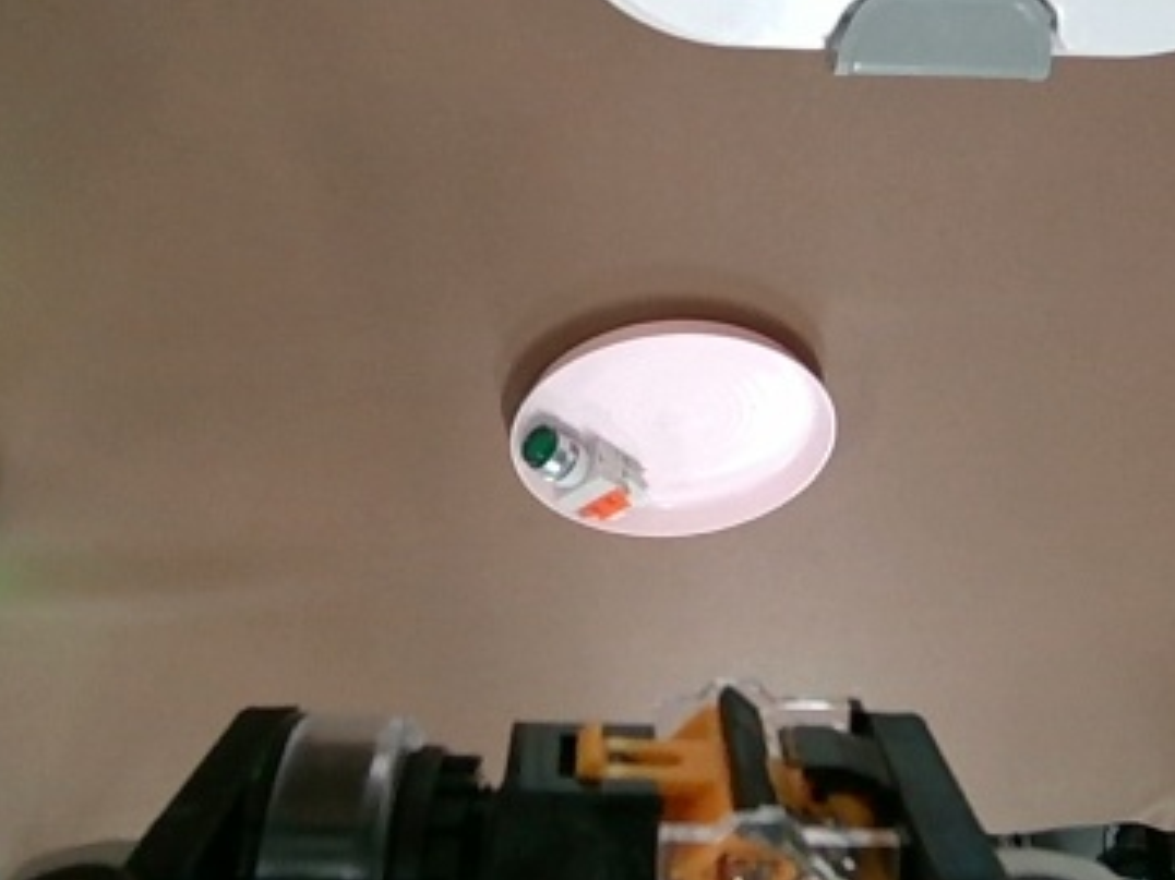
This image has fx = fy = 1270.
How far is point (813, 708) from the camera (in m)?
0.14
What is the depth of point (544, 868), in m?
0.12
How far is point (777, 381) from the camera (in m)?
0.69
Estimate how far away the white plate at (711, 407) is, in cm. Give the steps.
Real size ≈ 18.1 cm
Edge pixels: (512, 428), (832, 428)
Size in pixels = 832 - 512 = 320 px
Depth = focal length × real size / size in pixels = 1270 × 18.1 / 320 = 71.8 cm
